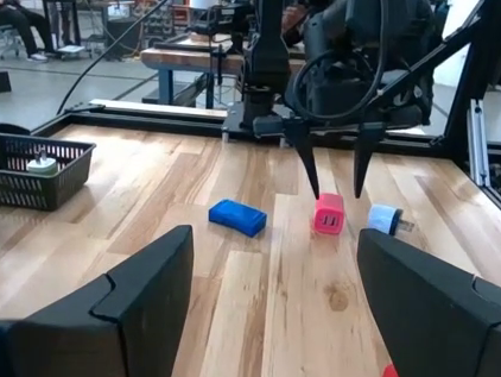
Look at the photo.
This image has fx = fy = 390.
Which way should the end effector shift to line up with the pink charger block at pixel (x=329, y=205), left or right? It's right for the pink charger block at pixel (x=329, y=205).
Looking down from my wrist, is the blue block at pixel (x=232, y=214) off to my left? Yes.
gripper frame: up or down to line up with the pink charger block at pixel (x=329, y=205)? To aim directly at the pink charger block at pixel (x=329, y=205), the end effector must shift, in its own frame, down.
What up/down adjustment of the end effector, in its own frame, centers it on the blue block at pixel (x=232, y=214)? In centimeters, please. The up/down move of the end effector in its own frame that lines it up with the blue block at pixel (x=232, y=214) is 13.1 cm down.
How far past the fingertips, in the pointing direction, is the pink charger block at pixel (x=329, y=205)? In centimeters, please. I'd say 31.4 cm.
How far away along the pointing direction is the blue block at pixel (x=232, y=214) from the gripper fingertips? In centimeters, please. About 31.2 cm along the axis.
